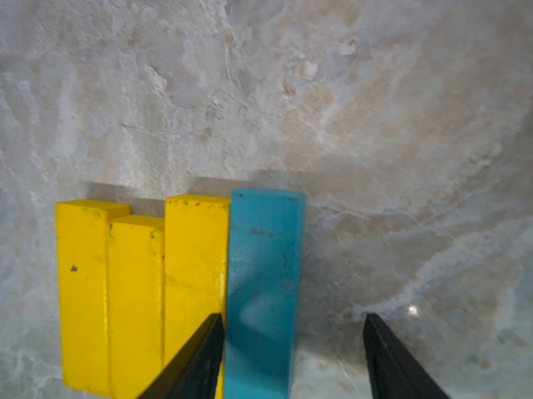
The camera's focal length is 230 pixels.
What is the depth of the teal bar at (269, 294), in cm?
9.7
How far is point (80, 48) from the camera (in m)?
0.117
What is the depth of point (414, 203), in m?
0.094
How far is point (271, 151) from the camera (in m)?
0.103
